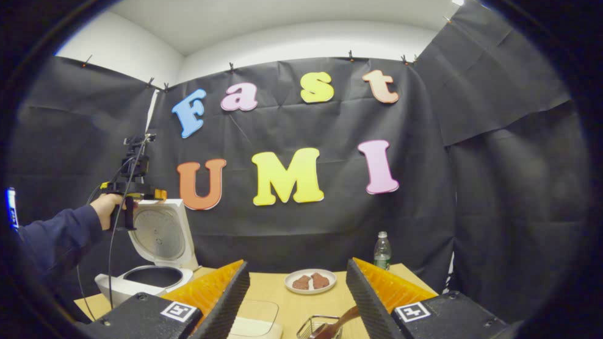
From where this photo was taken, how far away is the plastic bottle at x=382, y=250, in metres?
0.594 metres

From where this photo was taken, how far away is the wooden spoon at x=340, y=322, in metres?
0.240 metres

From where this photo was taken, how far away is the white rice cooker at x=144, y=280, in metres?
0.337 metres

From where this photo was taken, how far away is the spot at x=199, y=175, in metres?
1.002 metres

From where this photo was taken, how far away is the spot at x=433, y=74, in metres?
0.868 metres

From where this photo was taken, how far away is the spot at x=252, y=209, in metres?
0.945 metres

